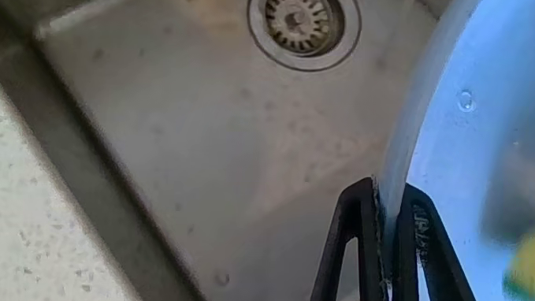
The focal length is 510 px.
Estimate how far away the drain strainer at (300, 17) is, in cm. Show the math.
Physical size ≈ 11.8 cm
Edge pixels: (249, 17), (360, 17)
Apparent size = 360 - 249 = 111 px
Depth = focal length × physical size / apparent size = 510 × 11.8 / 111 = 54.2 cm
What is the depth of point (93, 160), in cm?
42.9
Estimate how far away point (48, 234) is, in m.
0.247
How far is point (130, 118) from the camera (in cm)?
46.1
